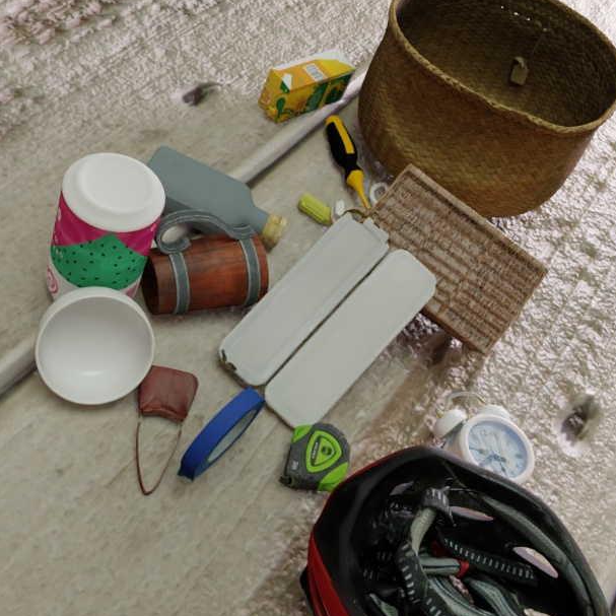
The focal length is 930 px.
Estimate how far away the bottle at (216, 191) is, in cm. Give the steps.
Endpoints: (147, 161), (286, 226)
True size: about 16.7 cm
Apparent size = sqrt((286 - 147)^2 + (226 - 161)^2) = 153 px
Depth = focal length * true size / apparent size = 930 * 16.7 / 153 = 101.5 cm
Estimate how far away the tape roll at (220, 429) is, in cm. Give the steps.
Endpoints: (179, 475), (260, 394)
True size: about 10.3 cm
Apparent size = sqrt((260 - 179)^2 + (475 - 394)^2) = 115 px
Depth = focal length * true size / apparent size = 930 * 10.3 / 115 = 83.3 cm
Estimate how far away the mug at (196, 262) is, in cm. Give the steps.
Endpoints: (141, 280), (268, 280)
True size: about 12.6 cm
Apparent size = 268 - 141 = 127 px
Depth = focal length * true size / apparent size = 930 * 12.6 / 127 = 92.3 cm
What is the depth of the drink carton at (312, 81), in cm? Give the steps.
Endpoints: (258, 101), (354, 69)
True size: about 12.8 cm
Apparent size = sqrt((354 - 258)^2 + (101 - 69)^2) = 101 px
Depth = focal length * true size / apparent size = 930 * 12.8 / 101 = 117.9 cm
